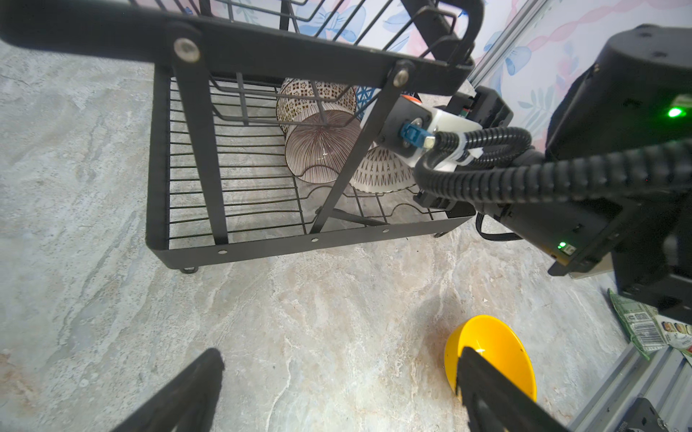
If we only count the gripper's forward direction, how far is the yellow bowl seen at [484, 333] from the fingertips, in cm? 15.9 cm
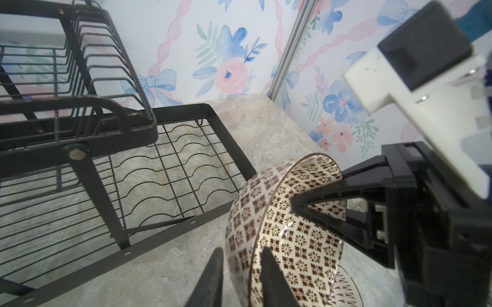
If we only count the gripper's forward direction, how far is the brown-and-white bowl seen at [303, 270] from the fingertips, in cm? 3.7 cm
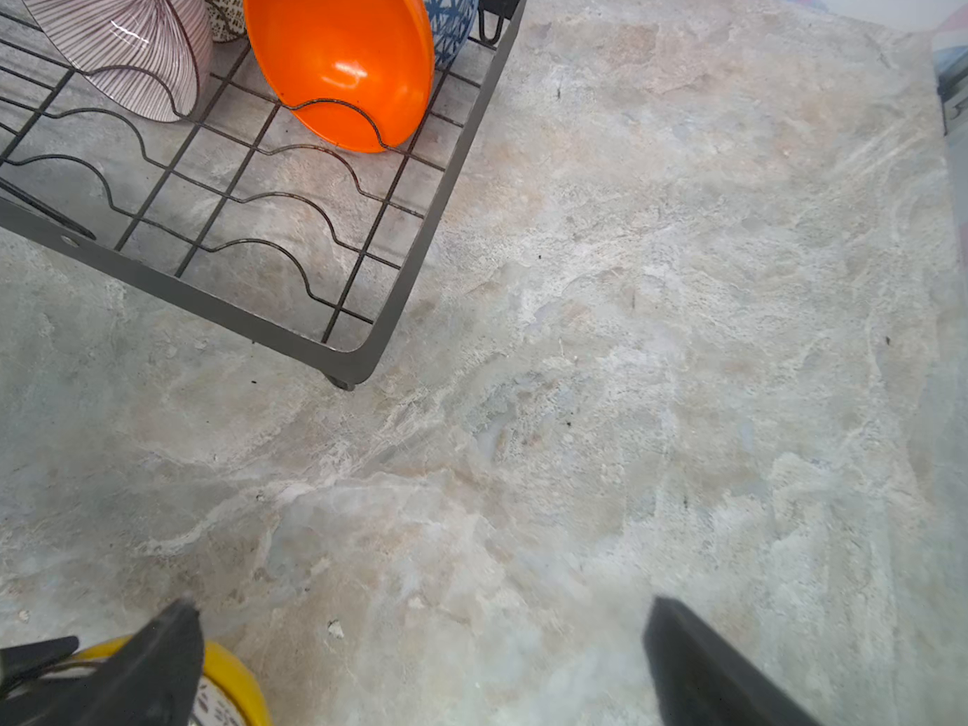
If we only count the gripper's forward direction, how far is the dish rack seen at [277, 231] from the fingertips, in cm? 23.9 cm
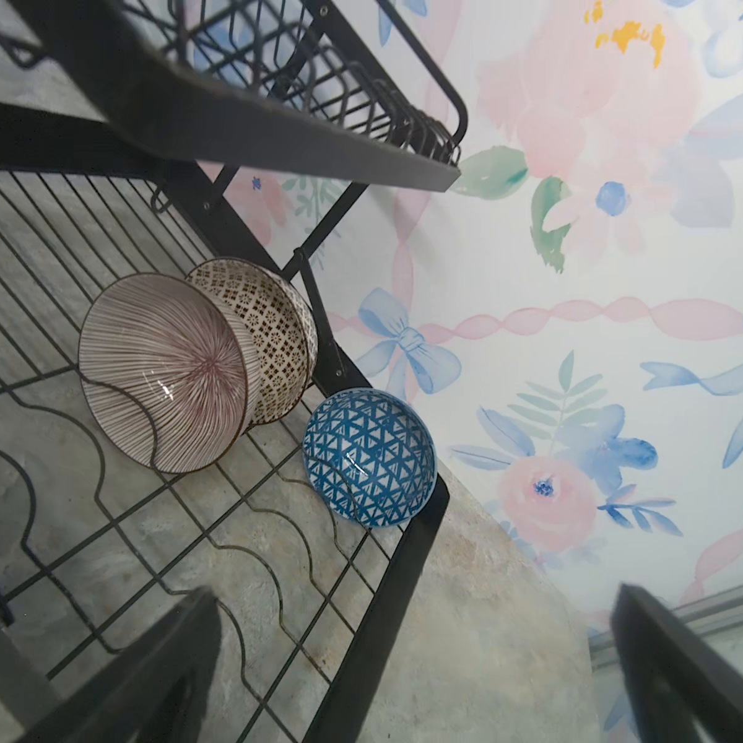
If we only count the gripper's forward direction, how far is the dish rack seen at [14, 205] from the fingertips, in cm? 26.6 cm
